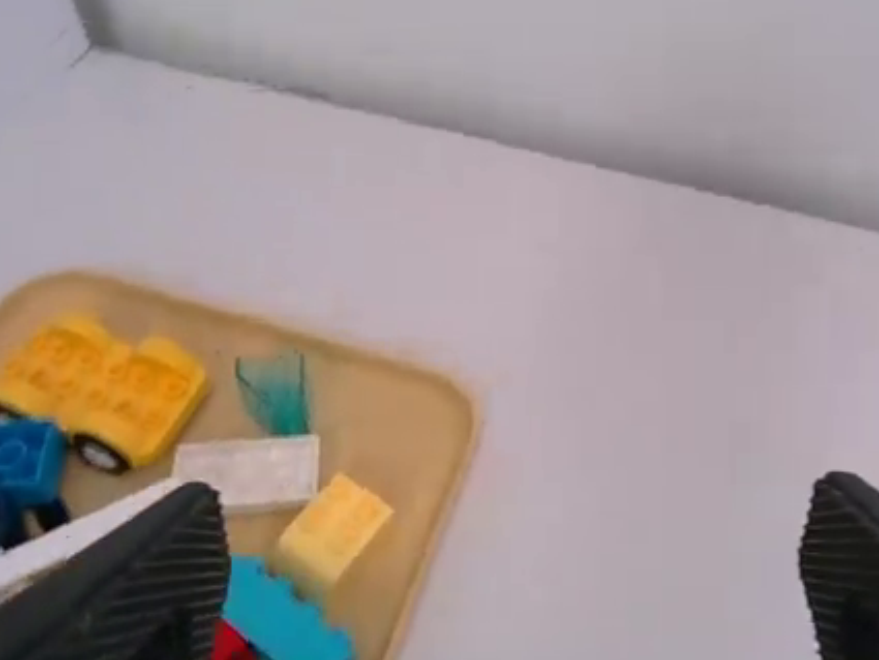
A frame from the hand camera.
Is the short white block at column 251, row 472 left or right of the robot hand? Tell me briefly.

Left, judging by the image.

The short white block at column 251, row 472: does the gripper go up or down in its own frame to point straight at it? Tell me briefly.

It's down.

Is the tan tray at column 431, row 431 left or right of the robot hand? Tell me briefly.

Left, judging by the image.

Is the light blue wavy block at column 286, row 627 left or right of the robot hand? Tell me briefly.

Left, judging by the image.

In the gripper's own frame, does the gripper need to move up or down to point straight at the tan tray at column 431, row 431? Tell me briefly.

Move the gripper down.

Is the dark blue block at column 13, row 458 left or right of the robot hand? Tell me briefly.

Left, judging by the image.

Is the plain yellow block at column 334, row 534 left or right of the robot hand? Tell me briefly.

Left, judging by the image.

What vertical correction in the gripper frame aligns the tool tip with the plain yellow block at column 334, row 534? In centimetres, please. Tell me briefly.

Shift 19.1 cm down.

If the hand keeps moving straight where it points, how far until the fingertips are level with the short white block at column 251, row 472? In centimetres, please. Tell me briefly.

Close to 20.8 cm.

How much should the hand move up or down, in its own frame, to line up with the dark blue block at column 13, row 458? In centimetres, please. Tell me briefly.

It's 17.2 cm down in the gripper's frame.

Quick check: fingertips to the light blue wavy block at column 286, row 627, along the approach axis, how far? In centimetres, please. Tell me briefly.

Estimated 13.3 cm.

